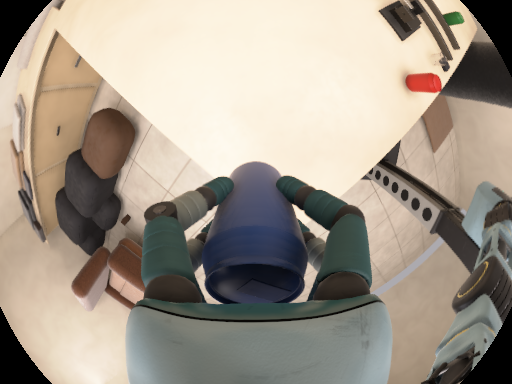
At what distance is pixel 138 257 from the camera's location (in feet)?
4.15

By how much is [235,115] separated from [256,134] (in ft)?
0.23

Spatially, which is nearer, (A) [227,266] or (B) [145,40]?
(A) [227,266]

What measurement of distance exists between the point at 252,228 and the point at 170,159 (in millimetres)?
1384

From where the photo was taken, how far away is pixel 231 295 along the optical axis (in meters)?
0.08

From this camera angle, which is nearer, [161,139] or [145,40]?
[145,40]

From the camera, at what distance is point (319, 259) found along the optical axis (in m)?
0.10

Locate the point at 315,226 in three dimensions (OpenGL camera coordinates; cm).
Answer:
(55.8, -32.3, -149.6)

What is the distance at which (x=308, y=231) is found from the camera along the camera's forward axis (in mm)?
120

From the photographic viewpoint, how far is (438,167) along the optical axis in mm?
1135

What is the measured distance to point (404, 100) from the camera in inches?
12.48

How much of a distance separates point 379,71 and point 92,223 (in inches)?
102.03

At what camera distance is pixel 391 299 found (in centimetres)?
206.5

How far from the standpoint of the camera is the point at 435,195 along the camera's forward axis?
459 mm

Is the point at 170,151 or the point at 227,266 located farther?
the point at 170,151

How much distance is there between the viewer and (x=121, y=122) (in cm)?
89.6

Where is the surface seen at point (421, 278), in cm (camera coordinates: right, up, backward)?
(316.5, -165.4, -179.3)

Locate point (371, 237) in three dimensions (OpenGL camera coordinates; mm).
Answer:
(1322, -521, -1573)

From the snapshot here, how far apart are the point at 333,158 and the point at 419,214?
529 millimetres

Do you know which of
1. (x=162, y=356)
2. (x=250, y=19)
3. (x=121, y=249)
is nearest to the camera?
(x=162, y=356)

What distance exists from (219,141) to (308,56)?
31.5 cm

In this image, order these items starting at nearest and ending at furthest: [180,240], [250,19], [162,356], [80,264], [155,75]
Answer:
[162,356] < [180,240] < [250,19] < [155,75] < [80,264]

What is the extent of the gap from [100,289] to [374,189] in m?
3.09
